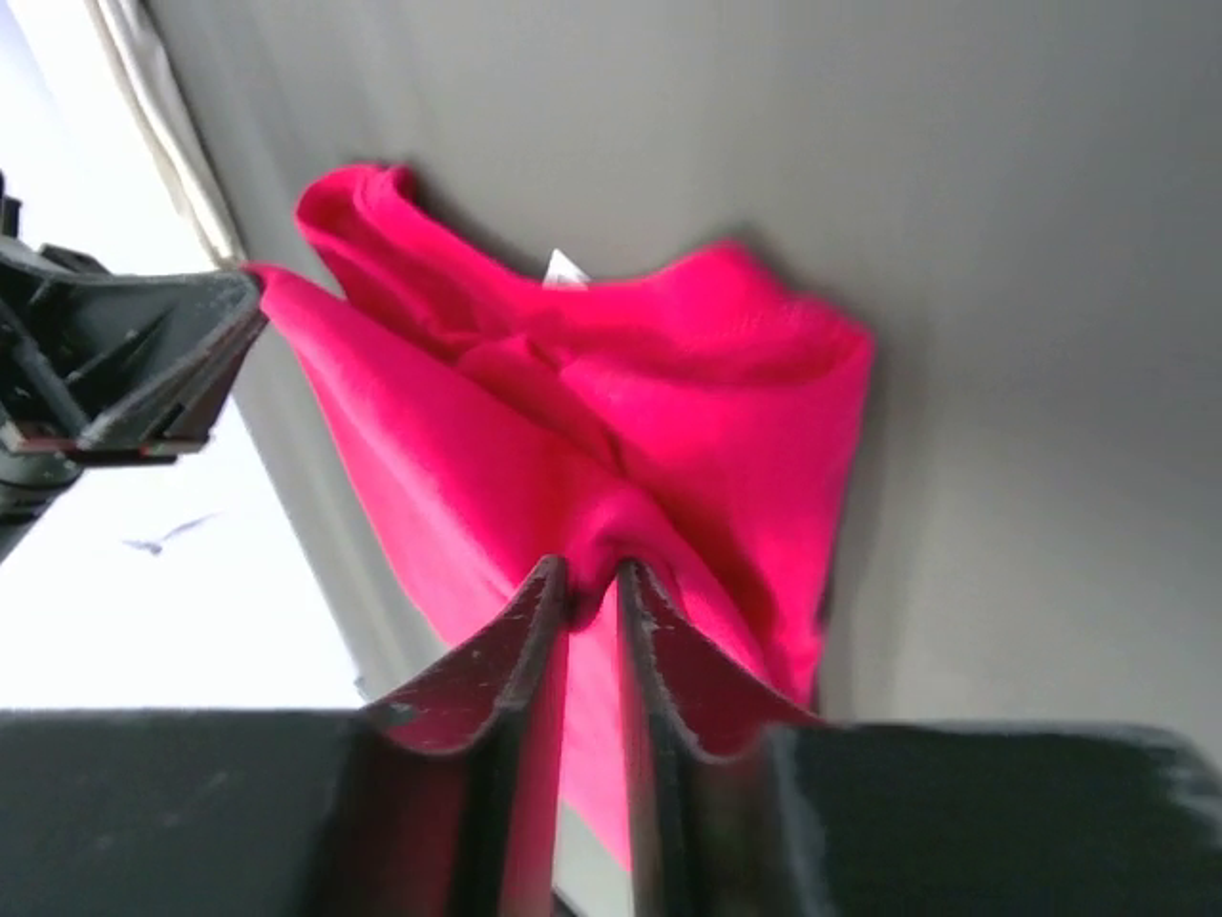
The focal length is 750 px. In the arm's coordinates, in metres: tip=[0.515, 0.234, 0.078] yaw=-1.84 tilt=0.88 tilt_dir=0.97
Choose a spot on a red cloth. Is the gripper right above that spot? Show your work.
Red cloth: pixel (663, 419)
Spot straight below the gripper: (716, 492)
Gap right in the picture ≈ -0.018 m
Gap up in the picture ≈ 0.012 m
Picture right, in the arm's axes = (cos(yaw), sin(yaw)) = (cos(-1.84), sin(-1.84)) = (-0.266, -0.964)
Picture up, in the arm's axes = (-sin(yaw), cos(yaw)) = (0.964, -0.266)
Move = gap right × picture right + gap up × picture up = -0.018 × (-0.266, -0.964) + 0.012 × (0.964, -0.266) = (0.016, 0.014) m
New position = tip + move = (0.515, 0.234) + (0.016, 0.014) = (0.531, 0.248) m
Length of the move = √(0.016² + 0.014²) = 0.021 m
Lined up (within 0.02 m)? 0.021 ≥ 0.02, so no
